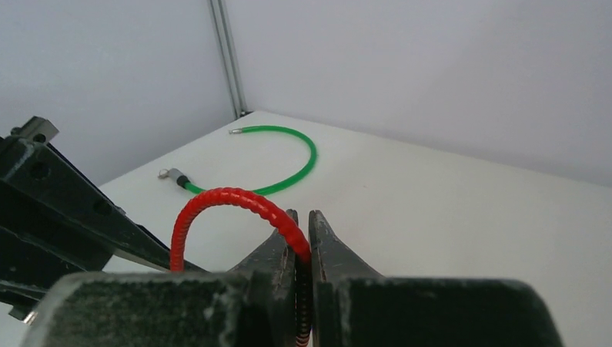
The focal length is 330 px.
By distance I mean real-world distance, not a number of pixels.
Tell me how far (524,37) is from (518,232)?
0.28 m

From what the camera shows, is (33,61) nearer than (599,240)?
No

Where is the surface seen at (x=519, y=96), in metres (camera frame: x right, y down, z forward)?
(0.334, -0.121, 0.516)

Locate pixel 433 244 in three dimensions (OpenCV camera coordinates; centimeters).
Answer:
(16.3, 9.1, 42.4)

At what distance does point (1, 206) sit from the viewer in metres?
0.14

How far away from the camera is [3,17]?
540 mm

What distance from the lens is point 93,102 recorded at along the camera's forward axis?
67.2cm

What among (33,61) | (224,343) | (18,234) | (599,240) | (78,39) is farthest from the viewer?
(78,39)

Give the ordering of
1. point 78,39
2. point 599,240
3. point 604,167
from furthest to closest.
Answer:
point 78,39 → point 604,167 → point 599,240

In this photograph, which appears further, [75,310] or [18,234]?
[18,234]

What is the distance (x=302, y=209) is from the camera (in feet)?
1.69

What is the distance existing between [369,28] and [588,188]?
439mm

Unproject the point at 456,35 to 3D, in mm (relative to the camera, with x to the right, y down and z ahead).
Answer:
(244, -222, 535)

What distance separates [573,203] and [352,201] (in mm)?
309

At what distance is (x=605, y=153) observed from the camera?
481 millimetres

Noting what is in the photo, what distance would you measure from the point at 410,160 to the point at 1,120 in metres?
0.72

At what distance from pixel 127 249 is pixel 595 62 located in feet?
1.92

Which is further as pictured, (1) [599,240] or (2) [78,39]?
(2) [78,39]

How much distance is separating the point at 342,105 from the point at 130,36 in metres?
0.47

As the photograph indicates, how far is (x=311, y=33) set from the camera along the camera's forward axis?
0.70 m

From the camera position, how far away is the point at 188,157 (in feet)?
2.35

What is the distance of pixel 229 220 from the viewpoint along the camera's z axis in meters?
0.51

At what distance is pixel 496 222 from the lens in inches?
17.51
